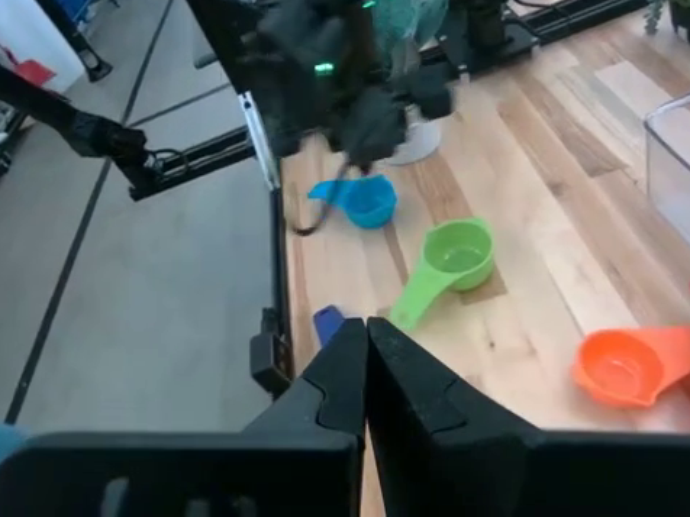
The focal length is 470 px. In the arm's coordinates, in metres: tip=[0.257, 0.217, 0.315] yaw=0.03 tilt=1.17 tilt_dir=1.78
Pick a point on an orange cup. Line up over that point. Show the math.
Orange cup: pixel (635, 362)
Where the gripper would land: below the image
Offset right in the image ~ 0.130 m
Offset up in the image ~ 0.138 m
Image right, in the arm's axes = (cos(yaw), sin(yaw)) = (cos(0.03), sin(0.03)) = (1.000, 0.030)
Image up, in the arm's axes = (-sin(yaw), cos(yaw)) = (-0.030, 1.000)
Move = offset right * image right + offset up * image up = 0.130 * (1.000, 0.030) + 0.138 * (-0.030, 1.000) = (0.126, 0.142) m
Goal = tip + move = (0.257, 0.217) + (0.126, 0.142) = (0.383, 0.359) m
Length of the move = sqrt(0.126**2 + 0.142**2) = 0.190 m
Lined up before the move (within 0.02 m)? 0.190 >= 0.02, so no
